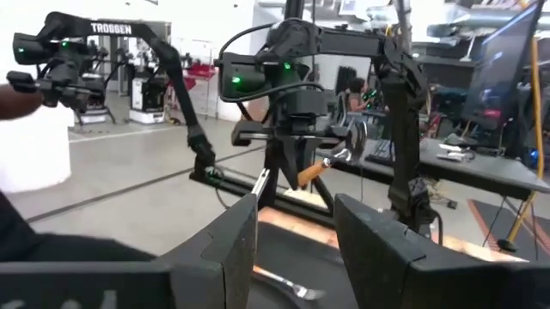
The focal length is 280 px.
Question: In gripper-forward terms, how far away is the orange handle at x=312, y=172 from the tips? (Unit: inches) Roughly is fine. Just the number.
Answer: 11

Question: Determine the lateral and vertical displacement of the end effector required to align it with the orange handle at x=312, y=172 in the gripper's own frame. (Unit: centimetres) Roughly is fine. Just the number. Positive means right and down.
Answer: (5, 11)

